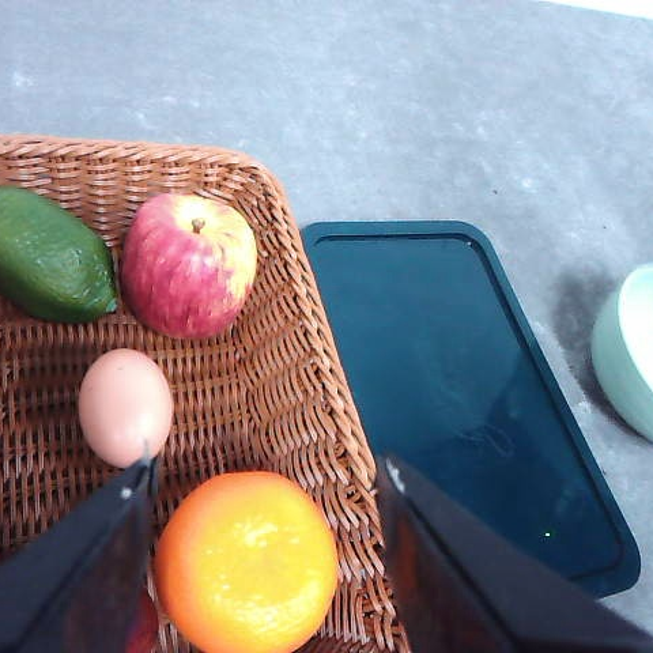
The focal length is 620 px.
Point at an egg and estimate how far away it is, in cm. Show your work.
Location: (124, 406)
Edges: (81, 423), (169, 388)
Size in pixels = sqrt((169 - 81)**2 + (423 - 388)**2) = 95 px
Physical size ~ 4.3 cm
Depth = focal length * physical size / size in pixels = 620 * 4.3 / 95 = 28.1 cm
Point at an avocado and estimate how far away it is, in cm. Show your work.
Location: (37, 255)
Edges: (9, 297), (70, 214)
Size in pixels = sqrt((70 - 9)**2 + (297 - 214)**2) = 103 px
Physical size ~ 5.1 cm
Depth = focal length * physical size / size in pixels = 620 * 5.1 / 103 = 30.7 cm
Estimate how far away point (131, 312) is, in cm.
34.1
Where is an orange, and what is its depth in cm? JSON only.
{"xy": [246, 561], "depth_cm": 24.6}
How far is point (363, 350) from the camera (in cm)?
40.1
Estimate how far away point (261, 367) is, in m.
0.345
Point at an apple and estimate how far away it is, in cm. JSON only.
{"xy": [188, 263], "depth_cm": 29.9}
